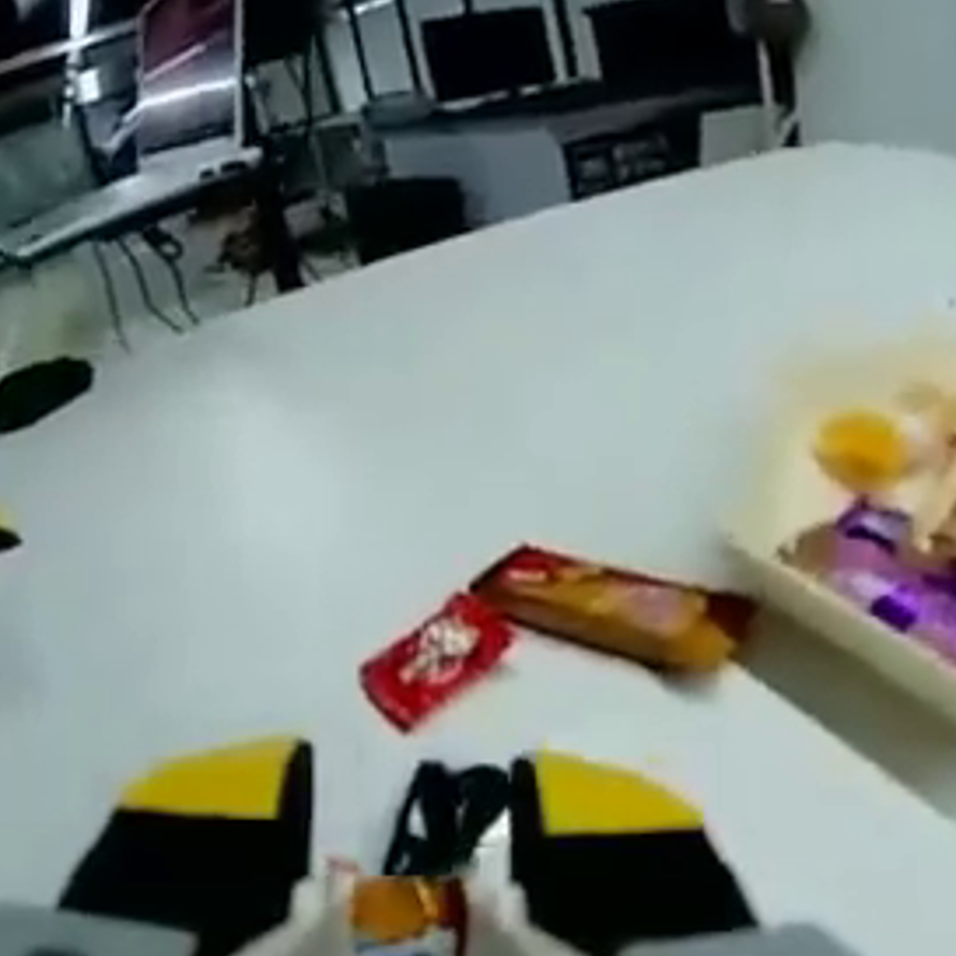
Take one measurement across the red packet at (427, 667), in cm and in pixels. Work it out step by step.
Real span ≈ 4.7 cm
Edge pixels: (375, 706), (498, 614)
Span in the image = sqrt((498 - 375)^2 + (706 - 614)^2) = 154 px
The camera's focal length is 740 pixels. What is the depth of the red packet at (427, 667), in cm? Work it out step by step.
Depth = focal length * real span / span in the image = 740 * 4.7 / 154 = 22.6 cm
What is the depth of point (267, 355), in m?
0.522
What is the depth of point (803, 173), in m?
0.759
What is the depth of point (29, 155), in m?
4.940
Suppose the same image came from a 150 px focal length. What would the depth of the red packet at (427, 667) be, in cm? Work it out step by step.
Depth = focal length * real span / span in the image = 150 * 4.7 / 154 = 4.6 cm
